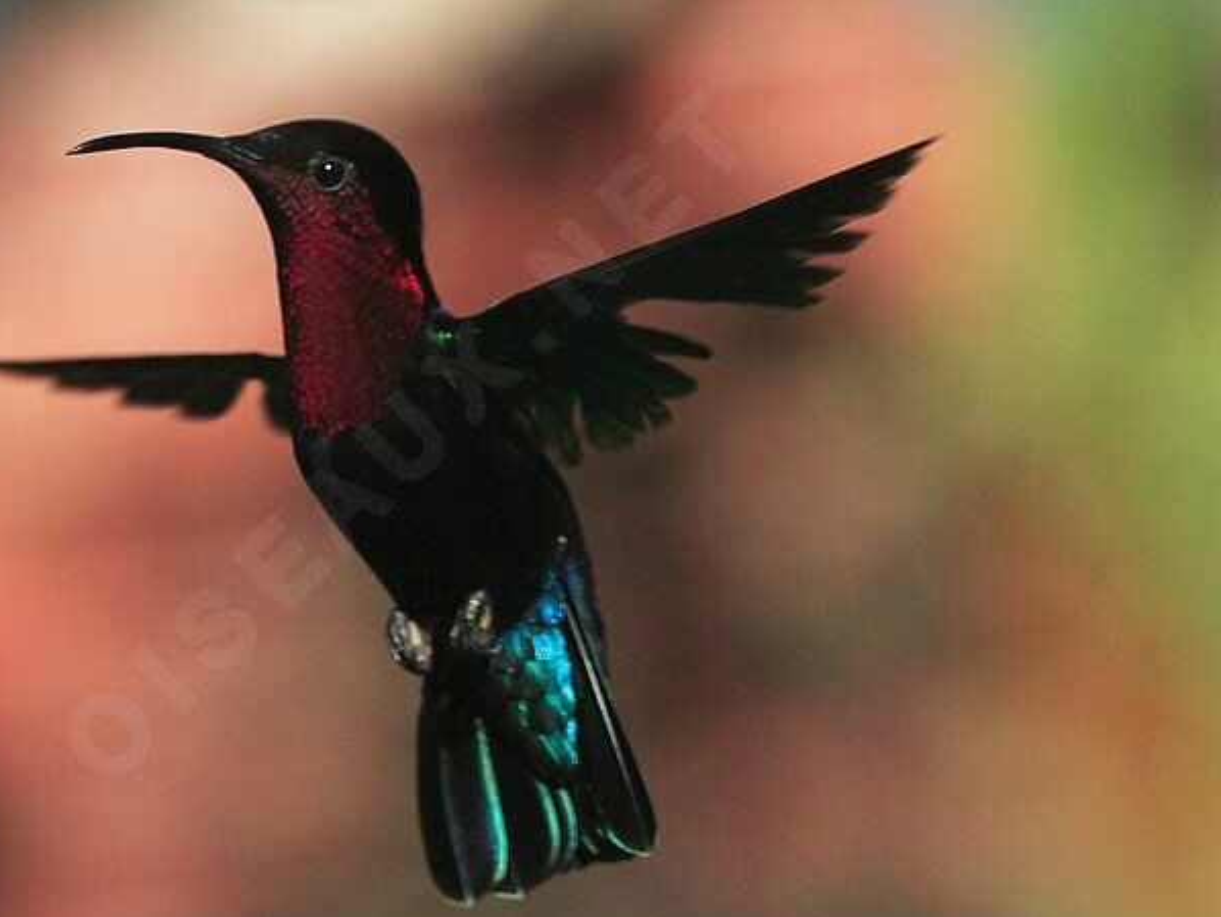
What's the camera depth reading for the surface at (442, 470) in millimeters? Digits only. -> 321
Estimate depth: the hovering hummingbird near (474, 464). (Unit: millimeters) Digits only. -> 320
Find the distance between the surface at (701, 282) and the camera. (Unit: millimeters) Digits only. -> 283
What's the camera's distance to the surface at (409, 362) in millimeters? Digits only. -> 319
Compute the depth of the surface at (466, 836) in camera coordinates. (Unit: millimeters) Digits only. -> 314
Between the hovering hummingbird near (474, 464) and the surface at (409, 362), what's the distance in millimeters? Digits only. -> 15
